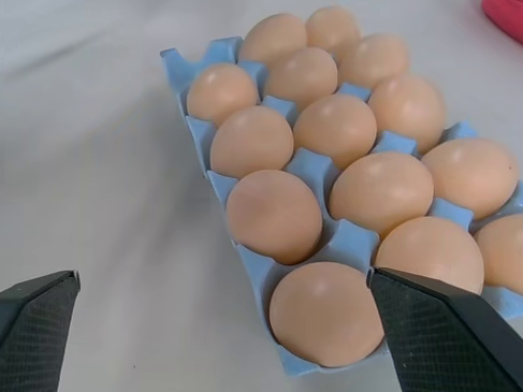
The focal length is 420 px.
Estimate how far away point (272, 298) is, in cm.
16.1
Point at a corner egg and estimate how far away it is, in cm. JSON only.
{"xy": [223, 88], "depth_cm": 22.4}
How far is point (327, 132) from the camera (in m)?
0.202
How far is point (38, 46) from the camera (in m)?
0.350
